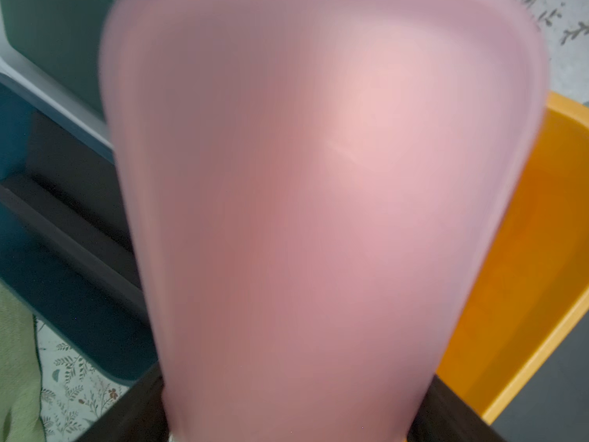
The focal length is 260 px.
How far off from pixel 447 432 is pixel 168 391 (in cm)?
7.3

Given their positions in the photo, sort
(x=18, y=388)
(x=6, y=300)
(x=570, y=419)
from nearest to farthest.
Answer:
1. (x=570, y=419)
2. (x=6, y=300)
3. (x=18, y=388)

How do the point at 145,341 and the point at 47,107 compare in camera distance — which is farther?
the point at 145,341

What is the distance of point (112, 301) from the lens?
0.249 meters

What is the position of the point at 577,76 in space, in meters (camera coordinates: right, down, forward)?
(0.156, -0.075, 0.145)

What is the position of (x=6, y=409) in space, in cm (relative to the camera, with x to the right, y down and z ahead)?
(-33.2, 20.5, 30.1)

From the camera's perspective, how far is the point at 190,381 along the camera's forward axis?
0.073m

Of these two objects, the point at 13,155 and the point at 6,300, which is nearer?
the point at 13,155

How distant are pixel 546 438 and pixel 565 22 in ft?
0.800

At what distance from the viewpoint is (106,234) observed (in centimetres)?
23.1

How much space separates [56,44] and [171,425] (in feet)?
0.747

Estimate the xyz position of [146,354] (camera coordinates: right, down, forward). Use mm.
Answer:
(-131, 111, 232)

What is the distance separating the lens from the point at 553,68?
0.484 feet

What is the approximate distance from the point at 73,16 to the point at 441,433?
25.8 cm

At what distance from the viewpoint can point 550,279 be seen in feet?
0.426

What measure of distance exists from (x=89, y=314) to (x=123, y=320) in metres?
0.029

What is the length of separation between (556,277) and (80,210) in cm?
34.0

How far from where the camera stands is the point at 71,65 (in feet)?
0.575

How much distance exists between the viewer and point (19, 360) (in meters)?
0.304

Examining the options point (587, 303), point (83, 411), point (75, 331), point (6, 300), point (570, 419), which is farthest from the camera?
point (83, 411)

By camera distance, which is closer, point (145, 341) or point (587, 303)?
point (587, 303)

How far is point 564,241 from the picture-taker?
129 millimetres

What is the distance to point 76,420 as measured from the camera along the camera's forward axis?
349mm
